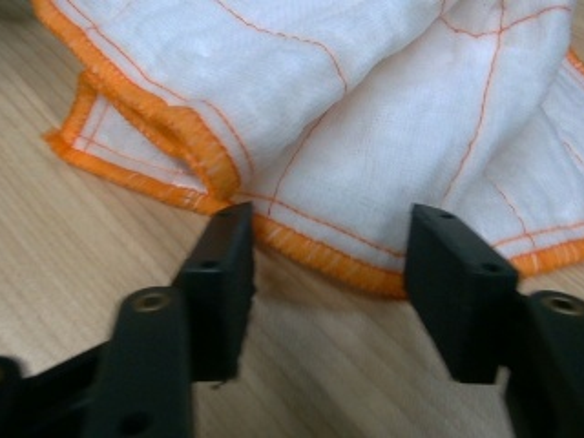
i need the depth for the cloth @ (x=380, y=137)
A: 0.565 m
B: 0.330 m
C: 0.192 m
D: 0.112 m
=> D
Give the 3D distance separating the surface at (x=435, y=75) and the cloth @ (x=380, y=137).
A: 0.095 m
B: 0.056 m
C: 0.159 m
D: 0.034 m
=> D
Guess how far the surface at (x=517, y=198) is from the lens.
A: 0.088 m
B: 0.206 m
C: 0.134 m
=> C
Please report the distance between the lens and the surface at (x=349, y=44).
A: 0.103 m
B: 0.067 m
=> A
